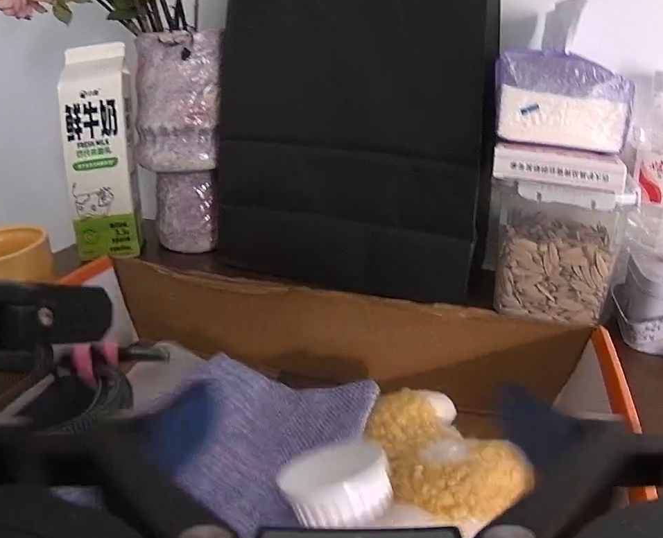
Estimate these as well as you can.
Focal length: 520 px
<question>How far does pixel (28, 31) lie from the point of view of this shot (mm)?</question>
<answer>708 millimetres</answer>
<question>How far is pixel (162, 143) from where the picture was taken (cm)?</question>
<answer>50 centimetres</answer>
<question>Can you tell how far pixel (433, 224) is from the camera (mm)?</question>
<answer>425 millimetres</answer>
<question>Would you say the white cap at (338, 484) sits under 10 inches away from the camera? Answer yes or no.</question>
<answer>Yes</answer>
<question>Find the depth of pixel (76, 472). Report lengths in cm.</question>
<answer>7 centimetres</answer>
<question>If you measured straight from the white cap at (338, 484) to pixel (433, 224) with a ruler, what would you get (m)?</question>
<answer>0.29 metres</answer>
